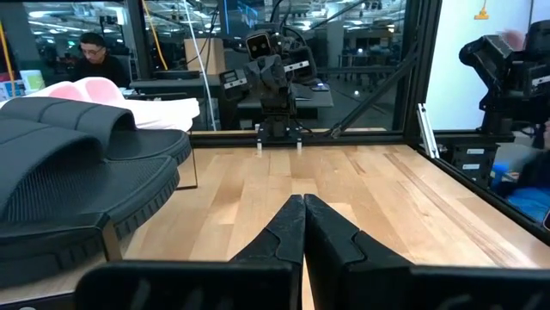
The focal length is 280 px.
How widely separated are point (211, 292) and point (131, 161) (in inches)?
7.26

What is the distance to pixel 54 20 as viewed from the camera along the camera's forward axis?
242.7 cm

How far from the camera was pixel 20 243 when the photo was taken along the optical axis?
0.112 meters

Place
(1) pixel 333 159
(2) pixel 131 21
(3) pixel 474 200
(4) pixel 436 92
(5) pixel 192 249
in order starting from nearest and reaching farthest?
(5) pixel 192 249
(3) pixel 474 200
(1) pixel 333 159
(4) pixel 436 92
(2) pixel 131 21

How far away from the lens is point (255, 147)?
2.505 ft

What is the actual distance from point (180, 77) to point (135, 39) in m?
0.210

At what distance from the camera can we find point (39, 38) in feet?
8.093

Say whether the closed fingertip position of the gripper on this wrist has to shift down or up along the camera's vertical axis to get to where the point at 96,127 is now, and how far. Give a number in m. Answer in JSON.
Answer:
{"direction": "up", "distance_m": 0.041}

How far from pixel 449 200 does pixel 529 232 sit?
0.111 m

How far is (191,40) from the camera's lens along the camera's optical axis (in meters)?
1.241

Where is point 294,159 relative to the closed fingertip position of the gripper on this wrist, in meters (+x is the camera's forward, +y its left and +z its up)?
(0.563, -0.030, 0.015)

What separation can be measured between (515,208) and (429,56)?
415 mm

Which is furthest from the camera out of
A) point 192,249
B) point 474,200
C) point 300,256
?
point 474,200

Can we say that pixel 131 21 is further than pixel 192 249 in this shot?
Yes

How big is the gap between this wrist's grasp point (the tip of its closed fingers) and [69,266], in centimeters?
10.4

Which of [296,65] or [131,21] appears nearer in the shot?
[296,65]

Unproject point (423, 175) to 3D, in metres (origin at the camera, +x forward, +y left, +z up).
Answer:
(0.572, -0.301, -0.035)

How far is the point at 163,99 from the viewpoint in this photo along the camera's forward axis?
1120 millimetres

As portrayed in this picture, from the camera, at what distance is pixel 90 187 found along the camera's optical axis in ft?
0.533

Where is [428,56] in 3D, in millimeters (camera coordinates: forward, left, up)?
(682, -373, 251)

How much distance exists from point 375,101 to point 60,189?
27.10 inches

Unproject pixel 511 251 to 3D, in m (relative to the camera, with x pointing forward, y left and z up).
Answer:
(0.351, -0.299, -0.118)

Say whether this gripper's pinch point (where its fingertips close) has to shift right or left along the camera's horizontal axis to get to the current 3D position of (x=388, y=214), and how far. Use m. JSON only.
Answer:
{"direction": "right", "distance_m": 0.165}

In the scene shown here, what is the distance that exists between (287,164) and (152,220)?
318 mm

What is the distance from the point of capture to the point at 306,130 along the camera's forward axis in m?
0.816

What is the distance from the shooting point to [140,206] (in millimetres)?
141

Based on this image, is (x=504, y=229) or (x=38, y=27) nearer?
(x=504, y=229)
